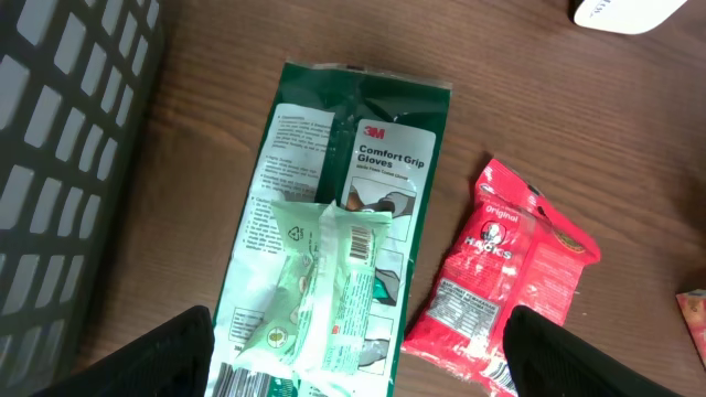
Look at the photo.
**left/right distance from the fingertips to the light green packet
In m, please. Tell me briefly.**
Roughly 0.030 metres left for the light green packet.

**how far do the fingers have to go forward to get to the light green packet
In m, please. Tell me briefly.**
Looks like 0.085 metres.

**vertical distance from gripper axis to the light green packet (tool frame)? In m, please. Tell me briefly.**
Just 0.101 metres down.

